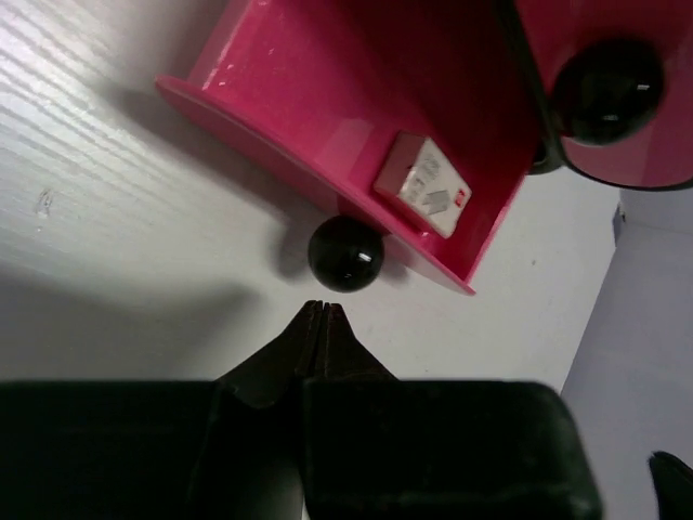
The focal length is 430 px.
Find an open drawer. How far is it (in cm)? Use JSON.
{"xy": [303, 76], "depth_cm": 15.3}
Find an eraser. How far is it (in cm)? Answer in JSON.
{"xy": [425, 184], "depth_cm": 19.1}
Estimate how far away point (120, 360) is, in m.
0.139
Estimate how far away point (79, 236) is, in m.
0.121
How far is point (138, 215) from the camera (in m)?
0.131
